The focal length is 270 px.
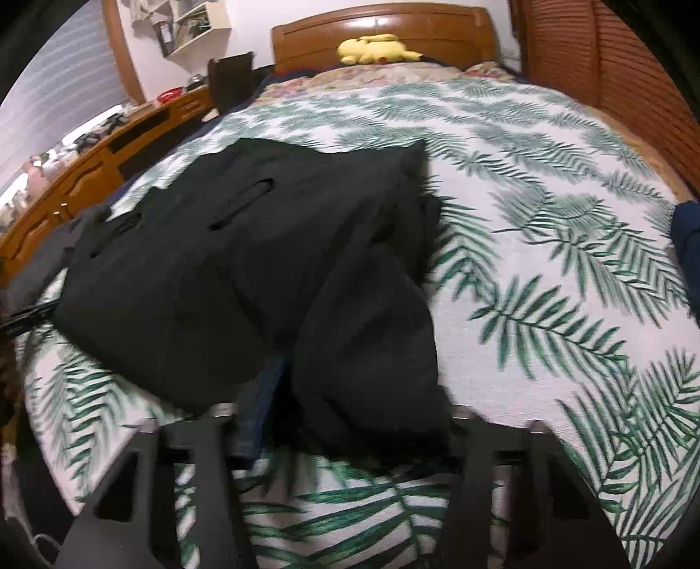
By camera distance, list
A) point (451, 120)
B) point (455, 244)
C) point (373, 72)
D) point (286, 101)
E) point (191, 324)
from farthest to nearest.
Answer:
point (373, 72), point (286, 101), point (451, 120), point (455, 244), point (191, 324)

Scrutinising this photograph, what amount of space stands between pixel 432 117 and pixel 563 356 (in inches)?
18.56

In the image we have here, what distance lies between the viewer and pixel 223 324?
133 mm

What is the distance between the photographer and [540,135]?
0.29 m

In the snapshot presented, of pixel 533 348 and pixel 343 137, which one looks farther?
pixel 343 137

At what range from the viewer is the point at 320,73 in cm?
121.8

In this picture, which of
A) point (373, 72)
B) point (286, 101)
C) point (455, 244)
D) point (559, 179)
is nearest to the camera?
point (455, 244)

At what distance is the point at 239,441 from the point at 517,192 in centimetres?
28.5

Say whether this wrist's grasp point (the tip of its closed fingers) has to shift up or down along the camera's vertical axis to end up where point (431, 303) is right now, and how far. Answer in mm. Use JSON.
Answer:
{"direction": "up", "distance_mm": 28}

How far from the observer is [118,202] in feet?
1.78

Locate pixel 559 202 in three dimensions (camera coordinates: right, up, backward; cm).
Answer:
(21.7, 8.7, -19.2)

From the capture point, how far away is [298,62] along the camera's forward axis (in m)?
1.33

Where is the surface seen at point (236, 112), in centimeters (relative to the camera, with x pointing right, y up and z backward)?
(-47.8, 80.1, -95.7)

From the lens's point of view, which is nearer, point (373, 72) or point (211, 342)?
point (211, 342)

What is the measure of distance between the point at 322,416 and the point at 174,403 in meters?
0.09

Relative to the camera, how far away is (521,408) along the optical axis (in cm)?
9.3

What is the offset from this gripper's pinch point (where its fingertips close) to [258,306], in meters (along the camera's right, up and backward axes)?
(-0.044, 0.028, -0.004)

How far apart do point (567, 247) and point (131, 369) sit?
31.9 cm

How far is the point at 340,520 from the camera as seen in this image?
7.9 centimetres

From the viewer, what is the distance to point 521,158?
260mm

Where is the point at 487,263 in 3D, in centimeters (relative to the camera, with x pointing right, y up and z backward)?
(9.8, 1.8, -16.2)

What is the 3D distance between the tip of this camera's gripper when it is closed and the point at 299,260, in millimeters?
58

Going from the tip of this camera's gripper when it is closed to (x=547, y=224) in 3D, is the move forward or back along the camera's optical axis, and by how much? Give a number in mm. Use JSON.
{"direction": "forward", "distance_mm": 46}

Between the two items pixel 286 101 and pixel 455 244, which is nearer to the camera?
pixel 455 244

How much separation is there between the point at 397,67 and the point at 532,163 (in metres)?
1.26

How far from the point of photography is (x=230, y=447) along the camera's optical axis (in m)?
0.06

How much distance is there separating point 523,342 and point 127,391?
251 mm
